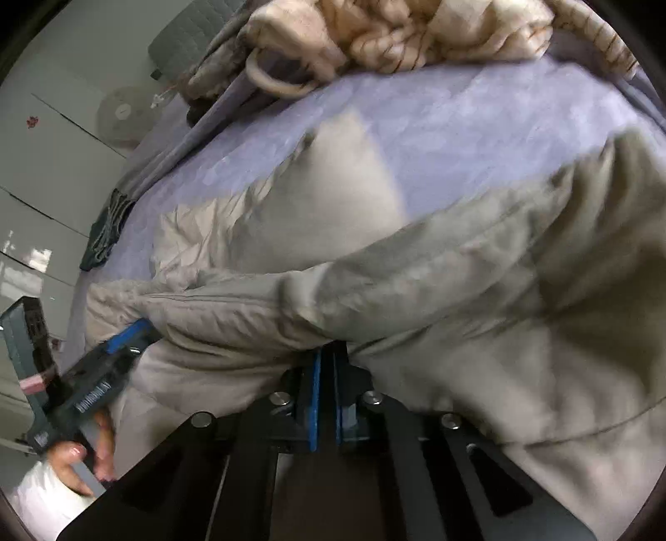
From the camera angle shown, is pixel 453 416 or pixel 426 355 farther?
pixel 426 355

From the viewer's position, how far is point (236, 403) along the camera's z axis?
4.65 inches

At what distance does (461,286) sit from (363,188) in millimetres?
60

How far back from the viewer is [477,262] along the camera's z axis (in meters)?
0.089

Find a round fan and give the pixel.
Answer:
[121,116]

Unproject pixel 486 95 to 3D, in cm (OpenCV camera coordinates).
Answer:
(14.1, -16.3, 14.3)

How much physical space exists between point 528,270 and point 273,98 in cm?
40.3

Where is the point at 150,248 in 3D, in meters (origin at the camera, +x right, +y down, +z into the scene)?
(-0.282, -0.055, 0.340)

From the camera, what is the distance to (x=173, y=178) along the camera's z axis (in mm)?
411

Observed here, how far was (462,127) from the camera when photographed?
14.5 centimetres

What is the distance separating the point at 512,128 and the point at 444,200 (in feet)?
0.297

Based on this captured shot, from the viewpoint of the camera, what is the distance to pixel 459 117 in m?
0.150

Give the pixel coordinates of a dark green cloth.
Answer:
[104, 237]

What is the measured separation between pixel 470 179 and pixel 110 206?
79.7 cm

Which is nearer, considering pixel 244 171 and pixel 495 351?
pixel 495 351

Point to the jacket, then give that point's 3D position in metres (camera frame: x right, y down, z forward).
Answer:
(416, 271), at (0.035, -0.004, 0.094)

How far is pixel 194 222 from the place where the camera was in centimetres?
22.2

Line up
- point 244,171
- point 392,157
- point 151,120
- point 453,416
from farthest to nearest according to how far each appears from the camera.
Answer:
point 151,120
point 244,171
point 392,157
point 453,416

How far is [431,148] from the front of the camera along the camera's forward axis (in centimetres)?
15.3

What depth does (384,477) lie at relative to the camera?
0.048 metres
